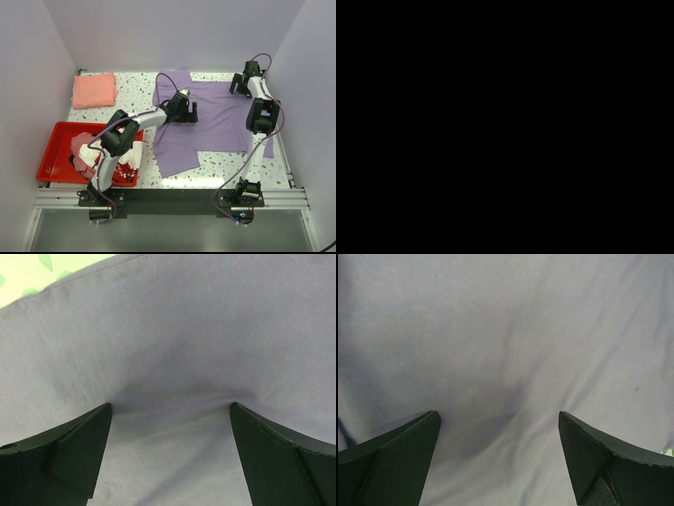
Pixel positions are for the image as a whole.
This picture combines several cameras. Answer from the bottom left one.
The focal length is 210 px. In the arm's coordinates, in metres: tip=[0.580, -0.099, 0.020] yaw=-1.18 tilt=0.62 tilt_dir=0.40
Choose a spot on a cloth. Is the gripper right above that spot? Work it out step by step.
Cloth: pixel (173, 359)
Where the gripper would land: (170, 406)
Offset right in the picture ≈ 0.002 m
Offset up in the picture ≈ 0.035 m
Picture right, in the arm's axes = (cos(yaw), sin(yaw)) = (cos(-1.18), sin(-1.18)) = (0.381, -0.925)
Picture up, in the arm's axes = (-sin(yaw), cos(yaw)) = (0.925, 0.381)
Move = offset right · picture right + offset up · picture up = 0.002 · (0.381, -0.925) + 0.035 · (0.925, 0.381) = (0.033, 0.011) m
Goal = tip + move = (0.580, -0.099) + (0.033, 0.011) = (0.613, -0.088) m
Distance to move = √(0.033² + 0.011²) = 0.035 m
Lined up (within 0.02 m)? 0.035 ≥ 0.02, so no
